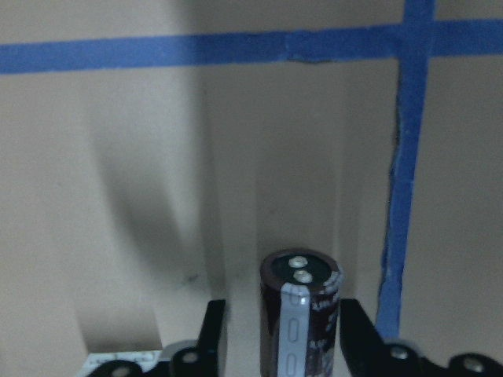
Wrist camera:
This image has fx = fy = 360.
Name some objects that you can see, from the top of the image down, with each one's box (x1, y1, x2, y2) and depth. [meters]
1. blue tape: [376, 0, 435, 338], 0.119 m
2. blue tape: [432, 20, 503, 57], 0.120 m
3. blue tape: [0, 25, 400, 74], 0.121 m

